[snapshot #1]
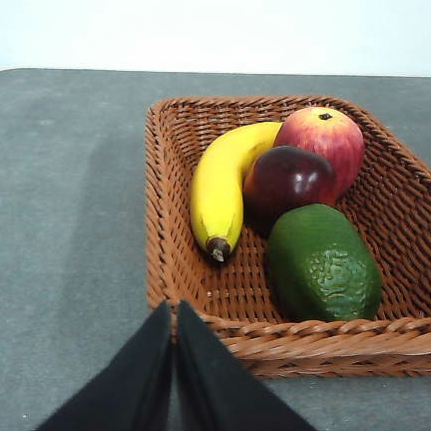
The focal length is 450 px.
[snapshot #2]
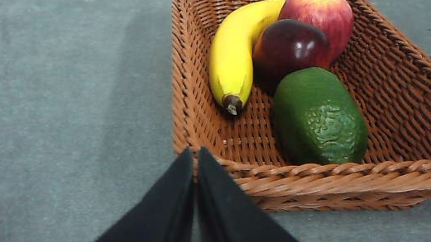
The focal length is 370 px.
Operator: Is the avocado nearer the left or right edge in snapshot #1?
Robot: Right
